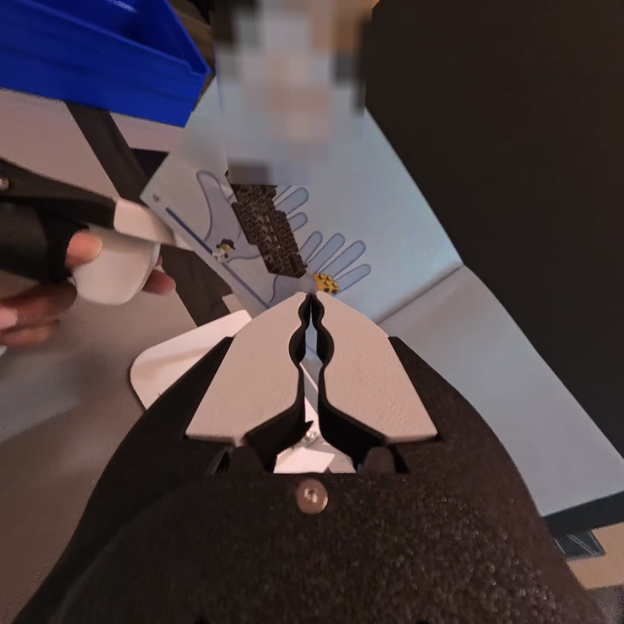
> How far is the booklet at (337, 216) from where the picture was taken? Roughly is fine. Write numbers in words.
Five inches
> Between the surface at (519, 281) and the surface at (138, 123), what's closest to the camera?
The surface at (519, 281)
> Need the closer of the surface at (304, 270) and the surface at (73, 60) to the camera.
The surface at (304, 270)
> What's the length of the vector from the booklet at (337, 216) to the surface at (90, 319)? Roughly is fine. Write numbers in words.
Ten inches
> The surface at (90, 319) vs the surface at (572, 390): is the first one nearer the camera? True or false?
False
